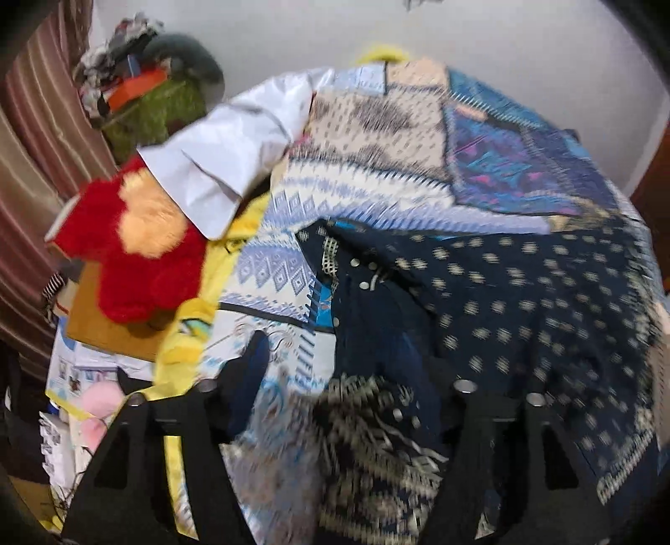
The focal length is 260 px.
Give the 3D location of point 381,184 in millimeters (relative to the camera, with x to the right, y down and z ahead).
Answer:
(61, -115, 324)

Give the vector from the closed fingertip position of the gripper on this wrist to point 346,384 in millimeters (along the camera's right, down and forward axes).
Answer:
(8, 52, 53)

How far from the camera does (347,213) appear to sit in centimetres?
29.0

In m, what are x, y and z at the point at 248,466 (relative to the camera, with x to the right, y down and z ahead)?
(-0.064, 0.143, 0.139)

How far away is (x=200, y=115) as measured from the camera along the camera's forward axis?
1130mm

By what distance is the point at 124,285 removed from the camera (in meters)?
0.239

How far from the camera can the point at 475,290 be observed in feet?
0.663

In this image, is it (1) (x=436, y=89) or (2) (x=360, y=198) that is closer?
(2) (x=360, y=198)

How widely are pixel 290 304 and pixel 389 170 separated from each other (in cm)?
22.9

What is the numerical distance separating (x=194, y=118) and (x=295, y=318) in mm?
1447

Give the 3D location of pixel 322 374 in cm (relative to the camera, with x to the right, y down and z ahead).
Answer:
(-1.1, 8.6, 20.0)

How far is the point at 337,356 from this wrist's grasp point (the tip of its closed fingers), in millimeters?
77

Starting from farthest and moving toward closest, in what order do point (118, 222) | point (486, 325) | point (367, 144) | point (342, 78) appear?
point (342, 78) → point (367, 144) → point (118, 222) → point (486, 325)

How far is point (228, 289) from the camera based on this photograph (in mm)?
218

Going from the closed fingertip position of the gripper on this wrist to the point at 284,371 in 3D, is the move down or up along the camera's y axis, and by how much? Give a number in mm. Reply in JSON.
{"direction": "down", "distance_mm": 46}

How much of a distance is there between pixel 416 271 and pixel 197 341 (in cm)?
20.8

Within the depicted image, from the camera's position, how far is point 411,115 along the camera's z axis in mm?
382

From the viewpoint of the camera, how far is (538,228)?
0.769 ft

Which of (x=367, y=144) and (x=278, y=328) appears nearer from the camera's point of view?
(x=278, y=328)

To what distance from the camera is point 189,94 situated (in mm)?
974

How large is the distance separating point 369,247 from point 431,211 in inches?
4.06

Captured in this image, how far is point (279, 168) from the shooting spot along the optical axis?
1.184ft

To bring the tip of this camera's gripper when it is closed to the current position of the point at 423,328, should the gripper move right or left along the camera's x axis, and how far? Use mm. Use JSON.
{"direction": "right", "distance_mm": 71}

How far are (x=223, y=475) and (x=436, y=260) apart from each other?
8.73 inches

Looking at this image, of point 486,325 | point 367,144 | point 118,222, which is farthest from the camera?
point 367,144

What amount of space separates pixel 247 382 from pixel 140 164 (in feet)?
1.269

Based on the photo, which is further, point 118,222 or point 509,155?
point 509,155
